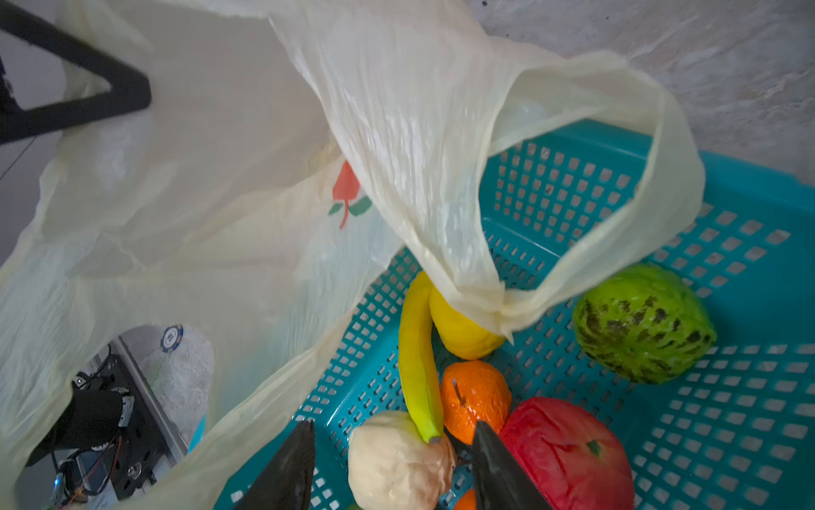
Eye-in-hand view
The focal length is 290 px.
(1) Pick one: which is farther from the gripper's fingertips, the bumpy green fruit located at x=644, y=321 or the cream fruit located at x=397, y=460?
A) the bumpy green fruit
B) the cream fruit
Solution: A) the bumpy green fruit
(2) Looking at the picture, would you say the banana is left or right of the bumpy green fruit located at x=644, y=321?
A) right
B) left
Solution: B) left
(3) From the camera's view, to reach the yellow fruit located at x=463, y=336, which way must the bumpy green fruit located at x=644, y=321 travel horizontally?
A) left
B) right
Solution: A) left
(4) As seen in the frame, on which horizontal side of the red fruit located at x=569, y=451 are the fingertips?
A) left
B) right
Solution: A) left
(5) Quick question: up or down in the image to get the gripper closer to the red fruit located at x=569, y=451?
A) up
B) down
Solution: B) down
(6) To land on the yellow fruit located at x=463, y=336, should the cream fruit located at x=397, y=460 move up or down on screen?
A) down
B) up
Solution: B) up
